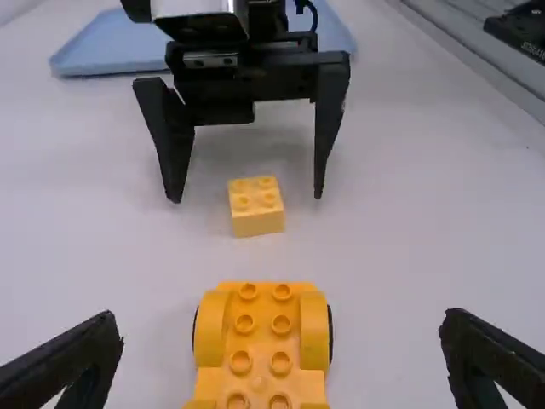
Which way to the small yellow block located at 256,204 from the tool tip, left or right? Left.
Distance of the yellow brick located at 271,325 from the gripper fingertips? Around 5 centimeters.
tcp to the small yellow block located at 256,204 along the approach axis, how far Around 12 centimeters.
